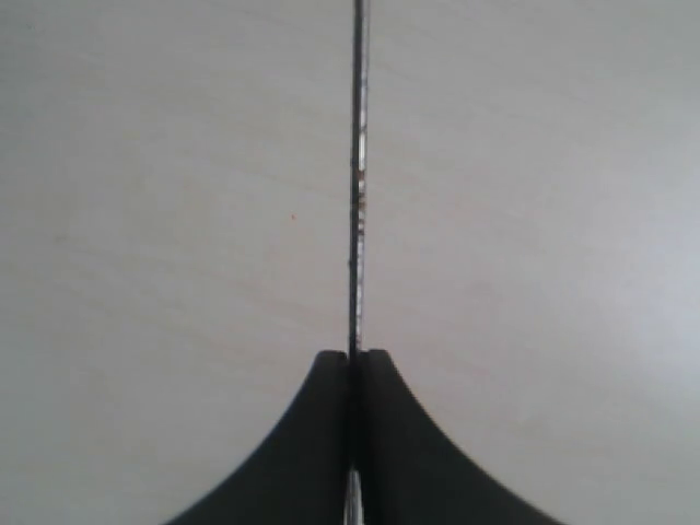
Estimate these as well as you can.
Seen from the camera, point (663, 447) lies further off than point (55, 283) by about 73 mm.
The distance between the lens and point (20, 322) is 237 mm.
The distance of point (55, 283) from point (494, 310) is about 199 mm.
The camera's distance to point (494, 310) comes out to 261 mm.
The estimated depth of point (37, 505) from the camera is 272 mm.
The scene depth at point (243, 319) is 248 mm.
Measured in 3D, the distance from point (20, 322) to point (37, 505) is 104 mm.
